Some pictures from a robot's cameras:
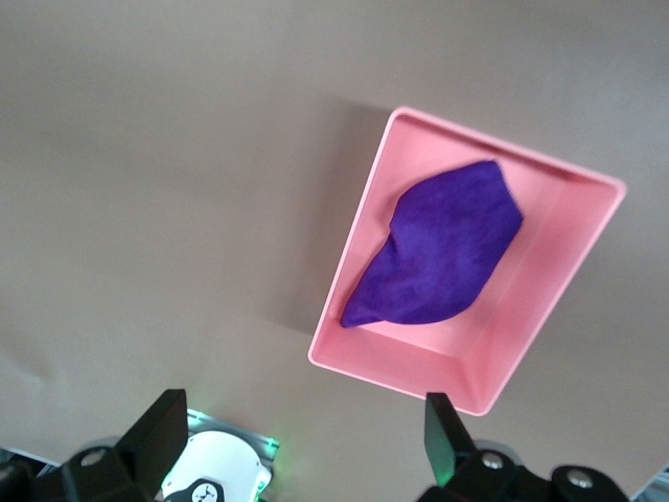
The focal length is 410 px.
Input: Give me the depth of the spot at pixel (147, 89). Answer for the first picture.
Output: Maybe 49.5 centimetres.
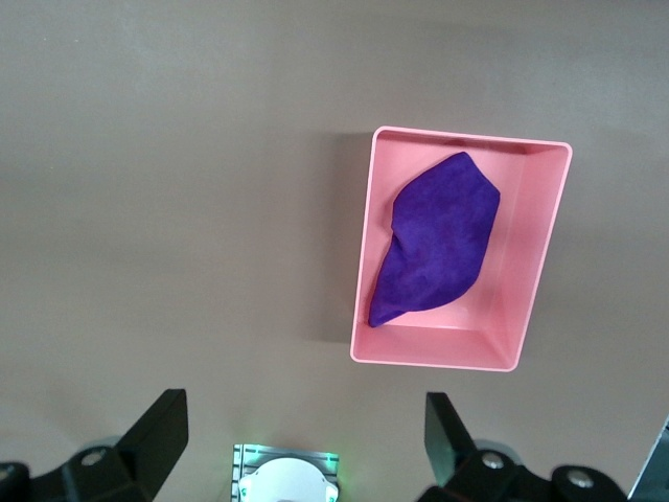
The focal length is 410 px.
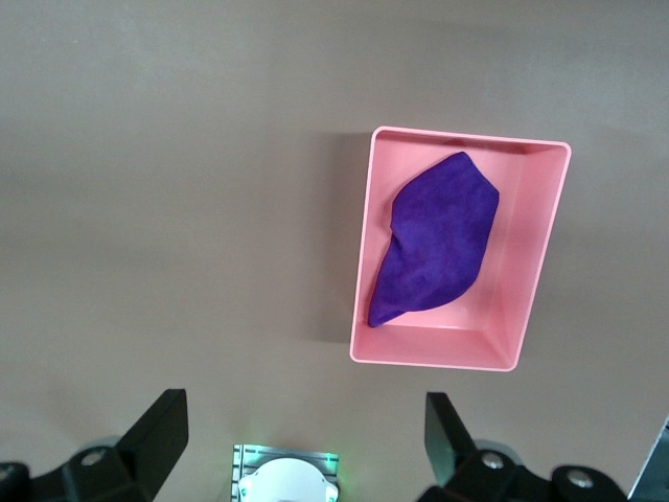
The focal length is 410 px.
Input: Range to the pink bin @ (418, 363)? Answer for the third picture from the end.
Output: Maybe 56.6 centimetres.
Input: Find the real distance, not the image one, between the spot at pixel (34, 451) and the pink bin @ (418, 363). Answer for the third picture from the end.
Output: It's about 77.9 centimetres.
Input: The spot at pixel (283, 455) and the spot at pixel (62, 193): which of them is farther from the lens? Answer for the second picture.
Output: The spot at pixel (283, 455), by depth.
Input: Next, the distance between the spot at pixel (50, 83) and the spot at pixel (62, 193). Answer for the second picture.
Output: ~15.1 centimetres
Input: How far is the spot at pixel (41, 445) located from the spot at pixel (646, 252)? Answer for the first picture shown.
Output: Around 107.4 centimetres, point to point.
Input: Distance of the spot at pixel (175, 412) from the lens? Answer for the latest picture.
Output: It's 13.9 centimetres away.
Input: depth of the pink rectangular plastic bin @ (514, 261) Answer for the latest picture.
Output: Around 59.2 centimetres.
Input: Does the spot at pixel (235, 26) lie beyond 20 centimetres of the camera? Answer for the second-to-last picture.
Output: yes
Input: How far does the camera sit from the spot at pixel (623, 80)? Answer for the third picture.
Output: About 54.5 centimetres from the camera.
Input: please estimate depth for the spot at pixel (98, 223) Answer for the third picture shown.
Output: Estimated at 61.0 centimetres.
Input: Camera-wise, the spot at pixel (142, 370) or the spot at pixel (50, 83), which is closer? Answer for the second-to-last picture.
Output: The spot at pixel (50, 83) is closer to the camera.
